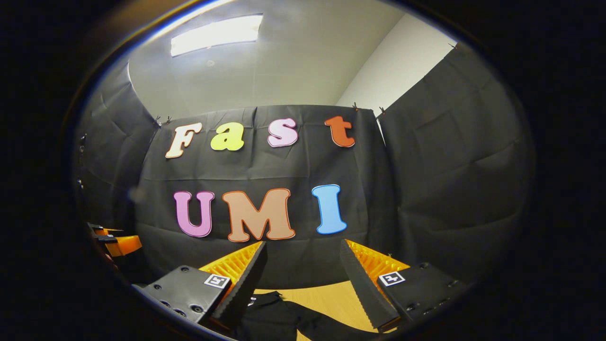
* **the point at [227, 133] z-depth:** 92.9 cm
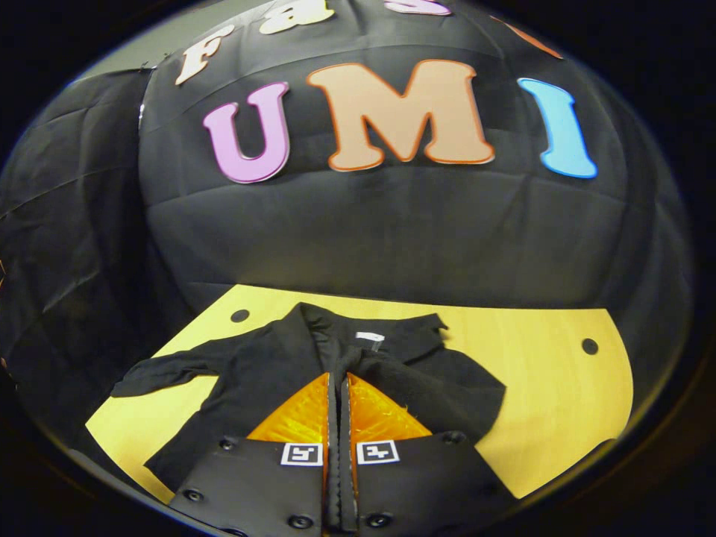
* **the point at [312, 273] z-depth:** 66.6 cm
